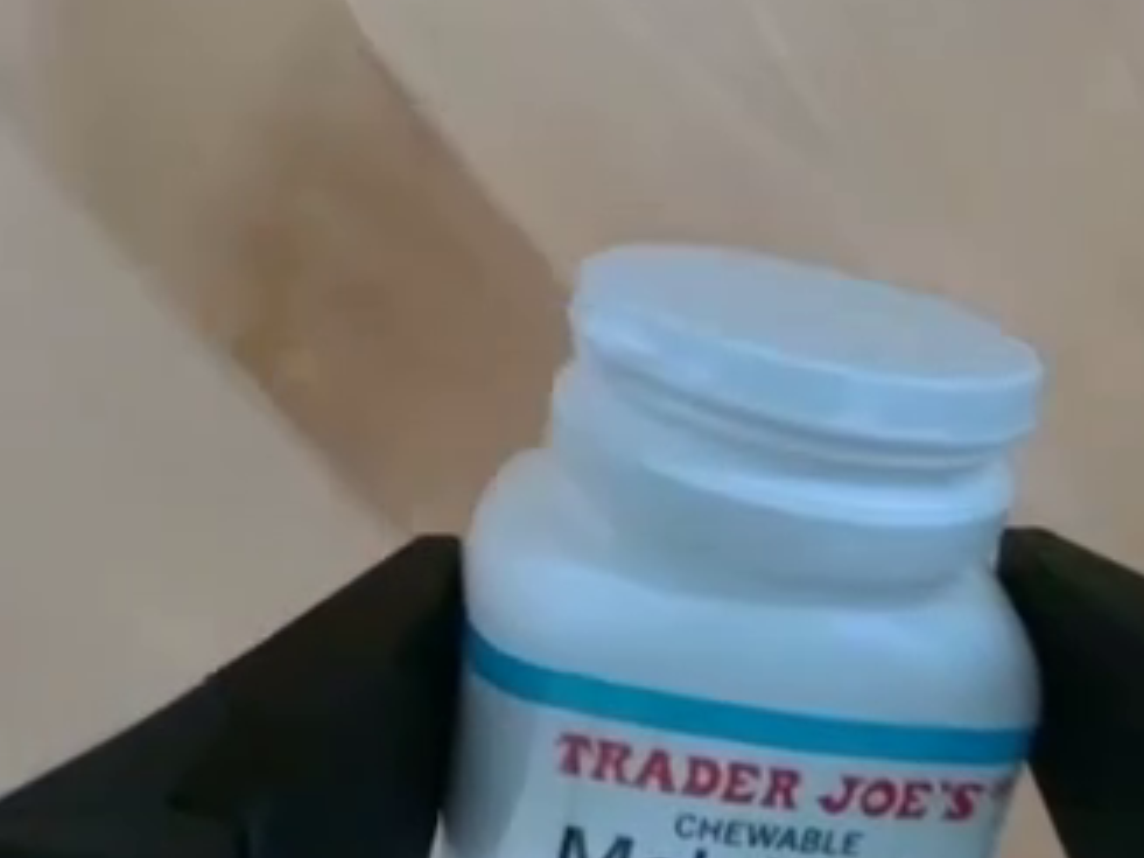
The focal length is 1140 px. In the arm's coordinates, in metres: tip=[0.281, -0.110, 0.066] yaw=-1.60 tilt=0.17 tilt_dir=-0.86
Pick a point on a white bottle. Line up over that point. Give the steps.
White bottle: pixel (753, 684)
Going straight down, the gripper lands at: (716, 600)
Offset right in the image ≈ -0.003 m
Offset up in the image ≈ 0.004 m
Image right, in the arm's axes = (cos(yaw), sin(yaw)) = (cos(-1.60), sin(-1.60)) = (-0.029, -1.000)
Image up, in the arm's axes = (-sin(yaw), cos(yaw)) = (1.000, -0.029)
Move = offset right × image right + offset up × image up = -0.003 × (-0.029, -1.000) + 0.004 × (1.000, -0.029) = (0.004, 0.003) m
Goal = tip + move = (0.281, -0.110) + (0.004, 0.003) = (0.285, -0.107) m
Distance to move = √(0.004² + 0.003²) = 0.005 m
Already lined up (within 0.02 m)? 0.005 < 0.02, so yes
